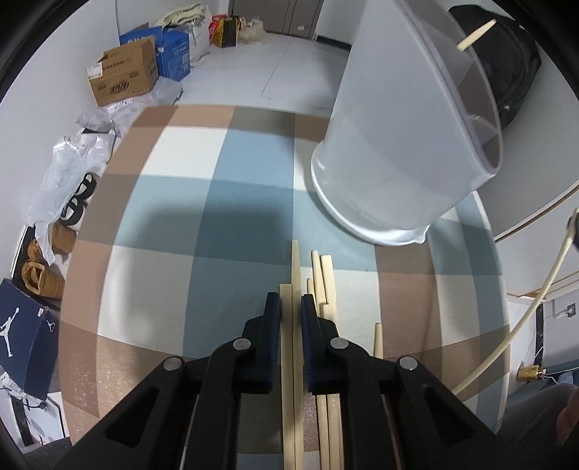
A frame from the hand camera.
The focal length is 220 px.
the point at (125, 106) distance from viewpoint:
58.0 cm
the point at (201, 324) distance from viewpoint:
11.5 cm
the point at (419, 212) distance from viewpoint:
11.8 cm
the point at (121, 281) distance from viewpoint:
11.3 cm
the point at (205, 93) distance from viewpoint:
85.0 cm
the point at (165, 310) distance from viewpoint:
11.4 cm
